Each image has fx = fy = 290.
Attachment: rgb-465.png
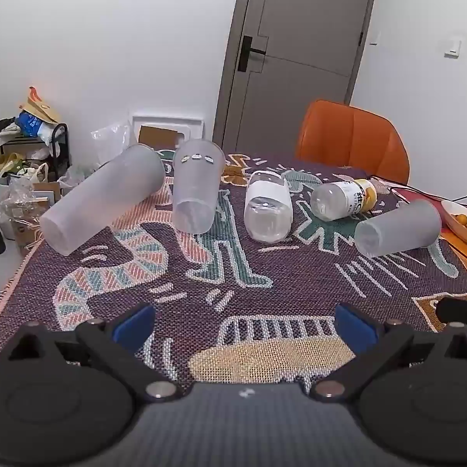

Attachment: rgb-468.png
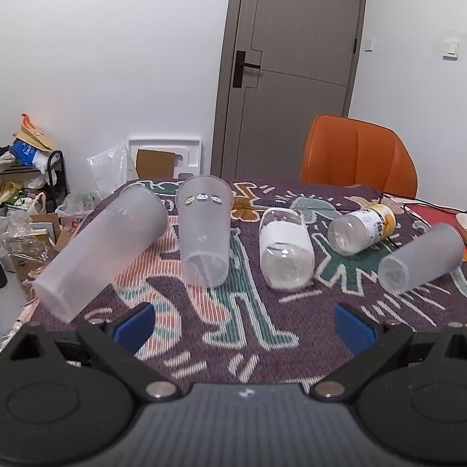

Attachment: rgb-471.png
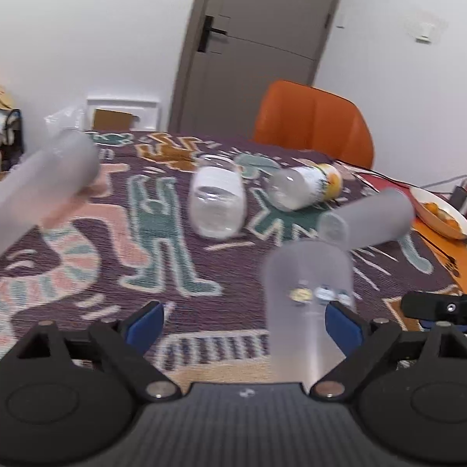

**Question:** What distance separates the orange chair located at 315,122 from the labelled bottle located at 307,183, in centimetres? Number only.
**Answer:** 64.5

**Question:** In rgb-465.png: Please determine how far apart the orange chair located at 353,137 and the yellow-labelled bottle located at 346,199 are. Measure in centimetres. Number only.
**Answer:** 65.1

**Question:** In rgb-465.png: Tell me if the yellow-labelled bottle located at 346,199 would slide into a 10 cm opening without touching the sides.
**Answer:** yes

